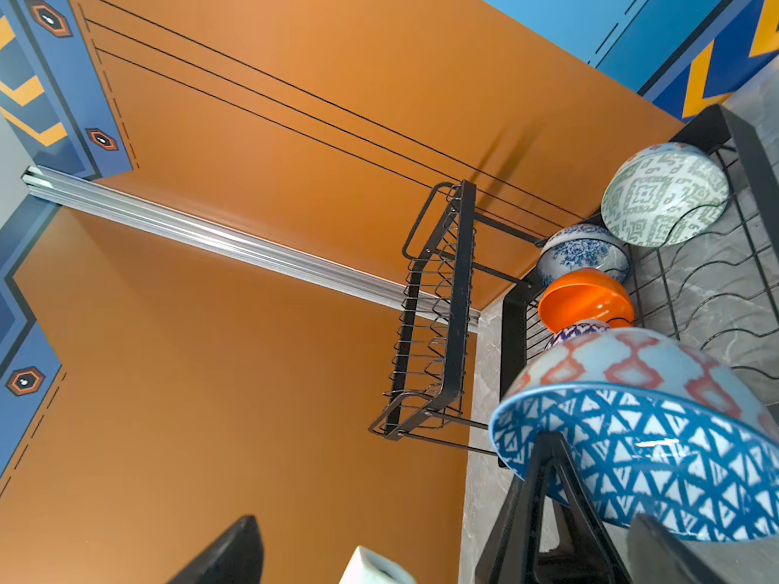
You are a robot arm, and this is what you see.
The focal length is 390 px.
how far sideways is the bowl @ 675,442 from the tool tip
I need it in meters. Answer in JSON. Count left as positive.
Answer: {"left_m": -0.116}
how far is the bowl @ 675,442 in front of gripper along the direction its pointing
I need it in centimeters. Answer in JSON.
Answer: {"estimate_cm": 8.2}
